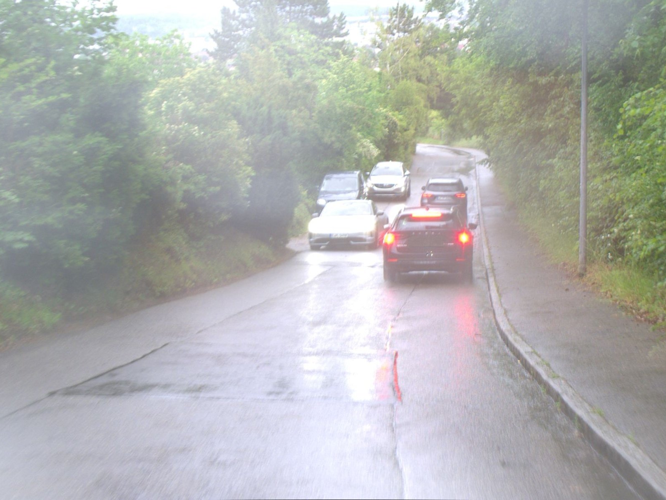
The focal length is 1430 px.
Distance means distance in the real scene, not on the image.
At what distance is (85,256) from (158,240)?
7.00 m

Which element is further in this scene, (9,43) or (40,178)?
(9,43)

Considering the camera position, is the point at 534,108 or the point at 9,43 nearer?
the point at 9,43

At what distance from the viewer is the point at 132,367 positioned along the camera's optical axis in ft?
42.0

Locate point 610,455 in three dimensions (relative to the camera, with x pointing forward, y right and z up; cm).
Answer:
(900, 175, -129)

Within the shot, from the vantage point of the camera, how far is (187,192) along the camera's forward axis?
23100 mm

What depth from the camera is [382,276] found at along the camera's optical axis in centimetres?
2753

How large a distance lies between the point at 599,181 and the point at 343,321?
8955 millimetres

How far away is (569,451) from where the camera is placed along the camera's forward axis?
9.06 m

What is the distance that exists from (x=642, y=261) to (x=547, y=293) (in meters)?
2.57

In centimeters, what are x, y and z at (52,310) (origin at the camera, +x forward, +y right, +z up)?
(1582, -311, -66)

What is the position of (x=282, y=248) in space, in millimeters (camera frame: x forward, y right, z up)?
(34185, -1211, 20)

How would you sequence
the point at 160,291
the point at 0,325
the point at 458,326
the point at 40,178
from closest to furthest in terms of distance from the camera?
the point at 0,325 < the point at 40,178 < the point at 458,326 < the point at 160,291

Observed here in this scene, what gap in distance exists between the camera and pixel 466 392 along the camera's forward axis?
38.2 feet

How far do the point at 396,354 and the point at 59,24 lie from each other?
727cm

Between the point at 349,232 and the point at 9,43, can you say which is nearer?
the point at 9,43

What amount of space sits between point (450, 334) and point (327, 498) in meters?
9.19

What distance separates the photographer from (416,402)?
11.0 m

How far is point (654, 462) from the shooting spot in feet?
25.7

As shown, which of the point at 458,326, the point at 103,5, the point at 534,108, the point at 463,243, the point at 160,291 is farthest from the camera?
the point at 534,108

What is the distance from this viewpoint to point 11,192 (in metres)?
15.9

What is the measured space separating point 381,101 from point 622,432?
63.8 m

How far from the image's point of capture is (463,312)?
19946 millimetres
